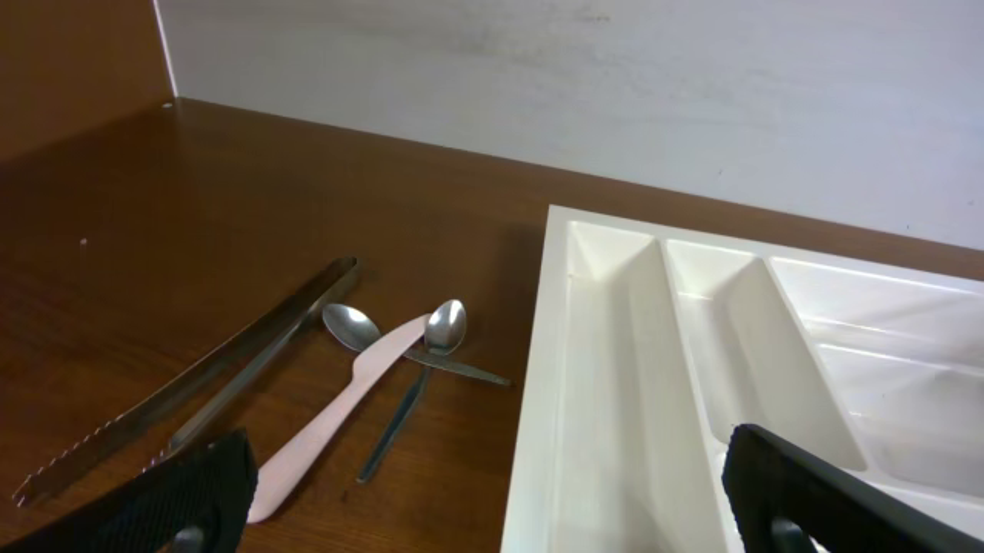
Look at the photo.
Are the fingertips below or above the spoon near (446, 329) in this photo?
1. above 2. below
2. below
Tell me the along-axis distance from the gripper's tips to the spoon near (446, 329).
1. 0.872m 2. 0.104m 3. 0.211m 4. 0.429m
3. 0.211m
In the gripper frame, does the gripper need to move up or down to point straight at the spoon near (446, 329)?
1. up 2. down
2. down
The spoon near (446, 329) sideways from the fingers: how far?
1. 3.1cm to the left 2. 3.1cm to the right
1. 3.1cm to the left
